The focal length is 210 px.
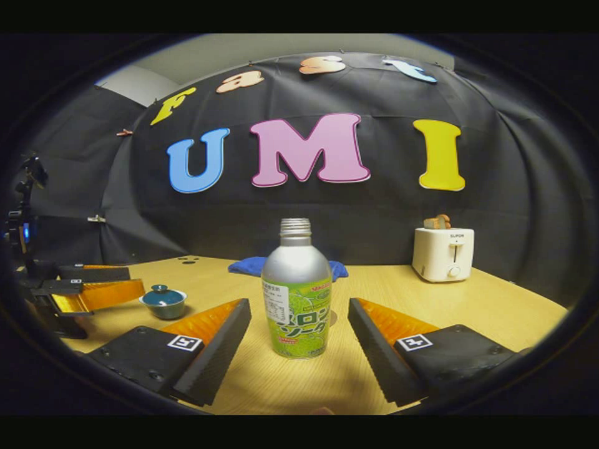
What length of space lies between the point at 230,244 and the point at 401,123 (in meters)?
0.782

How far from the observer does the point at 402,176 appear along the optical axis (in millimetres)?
561

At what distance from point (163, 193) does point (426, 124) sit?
3.424ft

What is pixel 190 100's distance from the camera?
611mm

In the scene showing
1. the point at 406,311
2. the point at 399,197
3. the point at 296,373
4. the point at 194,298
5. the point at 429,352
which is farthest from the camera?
the point at 399,197

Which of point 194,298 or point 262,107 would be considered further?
point 262,107

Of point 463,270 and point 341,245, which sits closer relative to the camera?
point 463,270

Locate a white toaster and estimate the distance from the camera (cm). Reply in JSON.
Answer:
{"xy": [443, 253], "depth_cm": 38.4}

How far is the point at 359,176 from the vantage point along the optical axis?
1.927 feet

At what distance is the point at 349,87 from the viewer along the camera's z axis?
0.527 metres

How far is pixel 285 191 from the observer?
0.641 m

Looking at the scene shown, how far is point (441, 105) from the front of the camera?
462 mm

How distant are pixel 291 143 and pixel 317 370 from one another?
25.74 inches

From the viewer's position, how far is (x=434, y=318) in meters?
0.242

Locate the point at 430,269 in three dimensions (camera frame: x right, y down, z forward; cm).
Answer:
(32.9, 12.4, 41.0)

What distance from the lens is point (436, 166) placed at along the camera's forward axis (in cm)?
51.8

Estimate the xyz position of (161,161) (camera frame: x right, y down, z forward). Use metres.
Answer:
(-0.577, -0.306, 0.653)

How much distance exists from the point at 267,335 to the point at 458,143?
32.54 inches
